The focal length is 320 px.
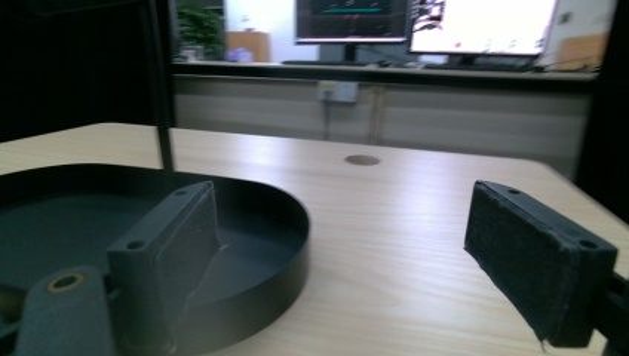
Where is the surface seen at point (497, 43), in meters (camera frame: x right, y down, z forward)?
(0.862, -0.628, 1.502)

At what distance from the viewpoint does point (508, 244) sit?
78mm

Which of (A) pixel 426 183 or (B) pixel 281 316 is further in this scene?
(A) pixel 426 183

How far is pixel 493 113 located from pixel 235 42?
1.725 m

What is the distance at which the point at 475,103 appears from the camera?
1.288m

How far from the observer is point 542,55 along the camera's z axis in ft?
4.759

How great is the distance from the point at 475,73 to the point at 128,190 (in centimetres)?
121.2

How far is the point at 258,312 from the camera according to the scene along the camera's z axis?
0.162 metres

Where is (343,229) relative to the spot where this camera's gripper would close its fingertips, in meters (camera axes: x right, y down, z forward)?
(0.016, 0.037, 0.158)

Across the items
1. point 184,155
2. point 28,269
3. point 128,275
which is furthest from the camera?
point 184,155

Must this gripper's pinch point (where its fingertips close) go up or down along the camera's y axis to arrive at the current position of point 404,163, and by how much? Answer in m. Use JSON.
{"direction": "up", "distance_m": 0.025}

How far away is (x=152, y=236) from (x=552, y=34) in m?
2.080

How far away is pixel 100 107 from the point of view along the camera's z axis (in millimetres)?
1129

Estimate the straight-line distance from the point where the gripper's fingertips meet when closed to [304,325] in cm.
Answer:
9.6

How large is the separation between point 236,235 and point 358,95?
1.308 metres

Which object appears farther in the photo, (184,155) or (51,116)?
(51,116)

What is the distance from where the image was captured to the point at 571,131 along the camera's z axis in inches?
46.41

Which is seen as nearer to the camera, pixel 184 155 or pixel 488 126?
pixel 184 155

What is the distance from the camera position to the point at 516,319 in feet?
0.581

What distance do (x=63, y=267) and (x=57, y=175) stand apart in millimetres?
142

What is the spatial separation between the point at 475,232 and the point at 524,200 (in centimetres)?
1.7

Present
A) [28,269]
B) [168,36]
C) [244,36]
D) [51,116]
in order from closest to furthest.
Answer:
1. [28,269]
2. [51,116]
3. [168,36]
4. [244,36]

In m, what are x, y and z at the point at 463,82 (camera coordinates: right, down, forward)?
(0.553, -0.352, 1.185)

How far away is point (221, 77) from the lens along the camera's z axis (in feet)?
5.285

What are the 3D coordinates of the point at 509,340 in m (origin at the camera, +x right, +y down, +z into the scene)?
(0.100, 0.084, 0.164)

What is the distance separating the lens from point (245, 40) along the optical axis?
2.228 metres

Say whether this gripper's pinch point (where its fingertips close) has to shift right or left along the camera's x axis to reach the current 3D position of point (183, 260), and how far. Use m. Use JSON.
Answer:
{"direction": "left", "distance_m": 0.040}
